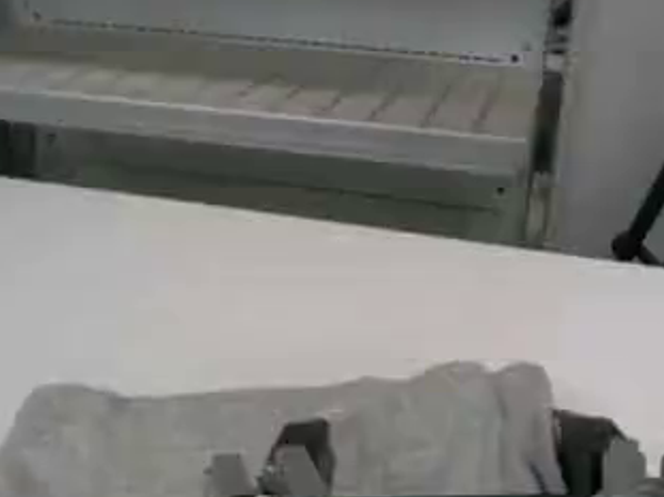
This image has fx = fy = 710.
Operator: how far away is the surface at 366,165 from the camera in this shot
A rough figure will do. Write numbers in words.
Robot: forty-four inches
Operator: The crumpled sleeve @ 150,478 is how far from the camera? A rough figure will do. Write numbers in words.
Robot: eight inches
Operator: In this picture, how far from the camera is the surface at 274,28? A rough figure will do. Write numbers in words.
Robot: forty-five inches
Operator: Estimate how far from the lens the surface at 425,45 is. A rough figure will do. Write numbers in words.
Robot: forty-two inches
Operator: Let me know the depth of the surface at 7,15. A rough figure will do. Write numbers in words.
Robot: fifty inches
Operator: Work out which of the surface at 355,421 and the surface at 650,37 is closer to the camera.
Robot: the surface at 355,421
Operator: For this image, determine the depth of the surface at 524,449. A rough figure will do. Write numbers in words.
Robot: eight inches
